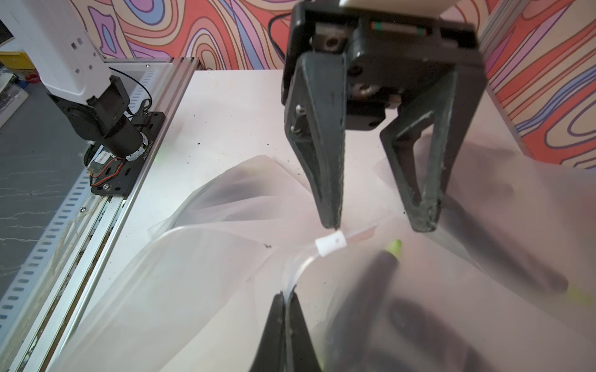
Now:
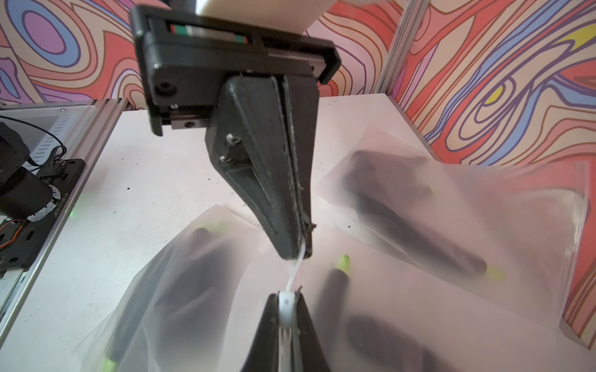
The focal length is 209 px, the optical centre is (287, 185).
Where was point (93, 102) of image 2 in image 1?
[171, 59]
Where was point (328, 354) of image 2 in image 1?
[367, 325]
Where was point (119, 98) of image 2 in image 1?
[192, 57]
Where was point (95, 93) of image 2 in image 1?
[173, 51]
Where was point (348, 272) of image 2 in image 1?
[398, 256]
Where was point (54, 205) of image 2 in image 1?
[143, 150]
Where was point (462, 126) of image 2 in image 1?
[574, 119]
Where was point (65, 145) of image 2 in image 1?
[152, 98]
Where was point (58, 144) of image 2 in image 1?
[147, 97]
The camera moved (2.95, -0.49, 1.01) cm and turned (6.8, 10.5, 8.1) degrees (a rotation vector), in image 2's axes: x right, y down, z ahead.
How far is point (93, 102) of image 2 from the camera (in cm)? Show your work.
Match in image 1: (171, 59)
Lens distortion: small, but non-square pixels can throw off triangulation
Depth by eye: about 53.2 cm
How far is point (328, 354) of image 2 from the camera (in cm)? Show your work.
Match in image 1: (367, 325)
Lens distortion: small, but non-square pixels can throw off triangulation
Depth by eye: about 25.2 cm
